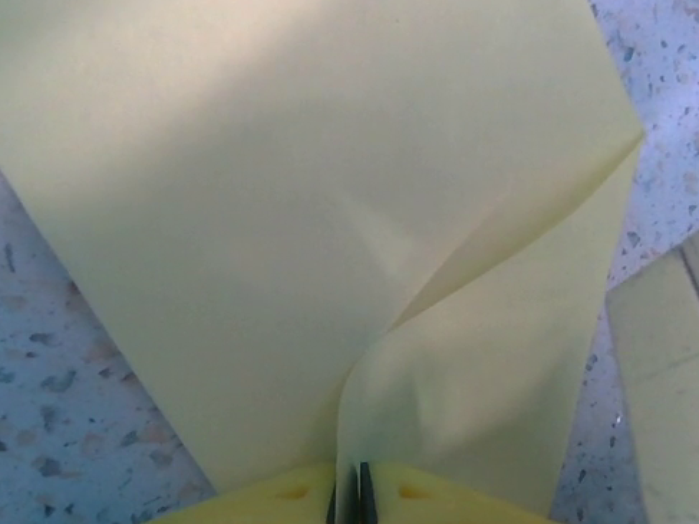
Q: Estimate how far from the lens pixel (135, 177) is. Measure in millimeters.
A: Roughly 77 mm
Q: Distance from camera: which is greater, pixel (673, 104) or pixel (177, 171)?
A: Pixel (673, 104)
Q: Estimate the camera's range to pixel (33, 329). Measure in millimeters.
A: Roughly 74 mm
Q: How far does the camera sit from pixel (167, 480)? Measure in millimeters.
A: Roughly 81 mm
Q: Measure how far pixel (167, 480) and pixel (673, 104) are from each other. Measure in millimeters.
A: Roughly 119 mm
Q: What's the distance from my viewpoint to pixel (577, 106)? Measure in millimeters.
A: Roughly 106 mm
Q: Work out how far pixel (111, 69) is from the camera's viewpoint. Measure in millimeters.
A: Roughly 76 mm
